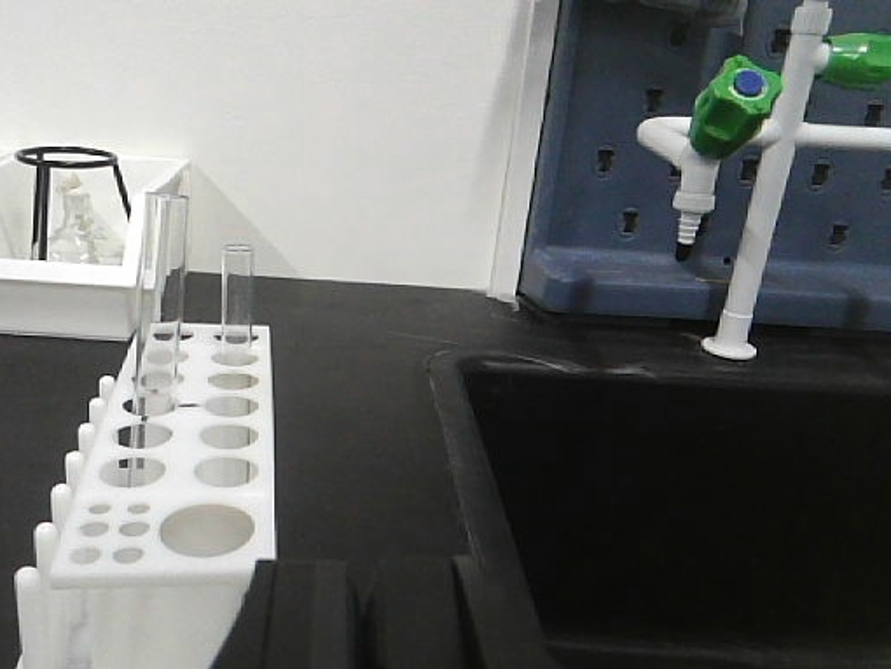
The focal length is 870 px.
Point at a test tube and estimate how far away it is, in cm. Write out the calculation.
Position in the image: (238, 261)
Opposite edges: (236, 245), (236, 357)
Size in pixels = 357 - 245 = 112 px
Physical size ≈ 5.6 cm
Distance = focal length * physical size / size in pixels = 870 * 5.6 / 112 = 43.5 cm
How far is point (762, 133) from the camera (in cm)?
67.9
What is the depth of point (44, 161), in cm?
69.3
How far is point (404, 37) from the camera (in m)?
0.811
